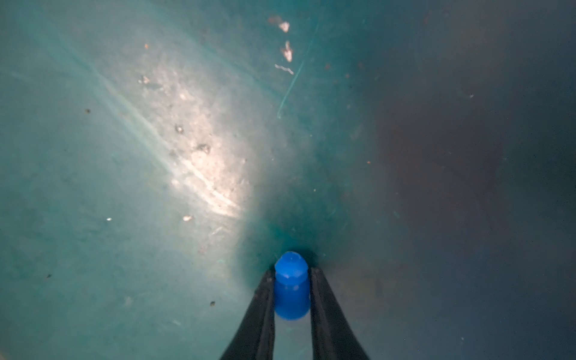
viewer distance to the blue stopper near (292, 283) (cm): 8.2
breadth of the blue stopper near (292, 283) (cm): 1.5
